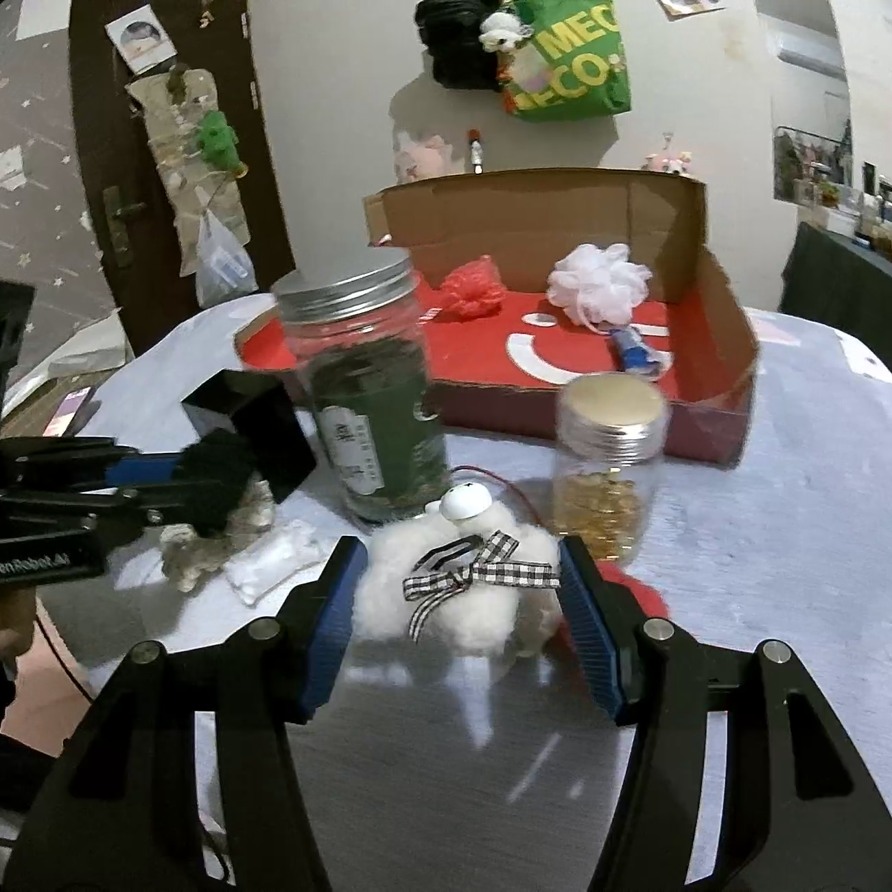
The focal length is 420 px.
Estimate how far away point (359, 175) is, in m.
1.257
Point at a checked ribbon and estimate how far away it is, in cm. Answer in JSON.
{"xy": [432, 589], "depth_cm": 9.9}
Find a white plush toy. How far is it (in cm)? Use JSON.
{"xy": [478, 621], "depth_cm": 9.3}
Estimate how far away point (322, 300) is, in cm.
13.2
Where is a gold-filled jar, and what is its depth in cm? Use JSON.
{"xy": [611, 419], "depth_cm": 13.1}
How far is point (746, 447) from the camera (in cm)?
21.2
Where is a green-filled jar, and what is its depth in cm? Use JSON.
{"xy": [348, 317], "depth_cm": 13.7}
